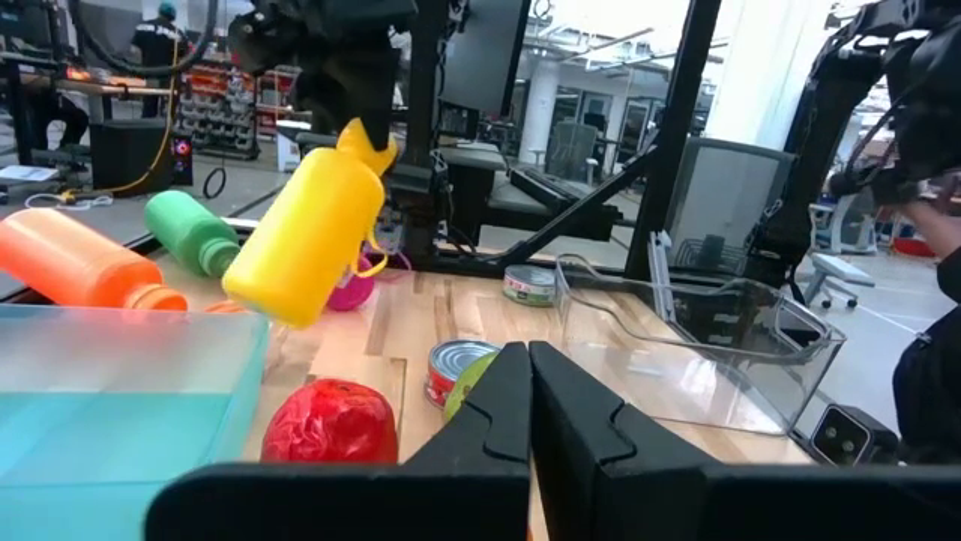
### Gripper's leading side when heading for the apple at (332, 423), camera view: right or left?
left

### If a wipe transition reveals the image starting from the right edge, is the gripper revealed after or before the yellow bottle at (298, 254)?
before

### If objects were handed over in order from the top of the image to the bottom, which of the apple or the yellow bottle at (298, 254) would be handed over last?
the apple

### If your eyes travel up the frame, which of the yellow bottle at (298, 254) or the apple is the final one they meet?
the yellow bottle

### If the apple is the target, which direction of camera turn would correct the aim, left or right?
left

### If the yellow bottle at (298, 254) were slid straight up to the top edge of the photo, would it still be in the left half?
yes

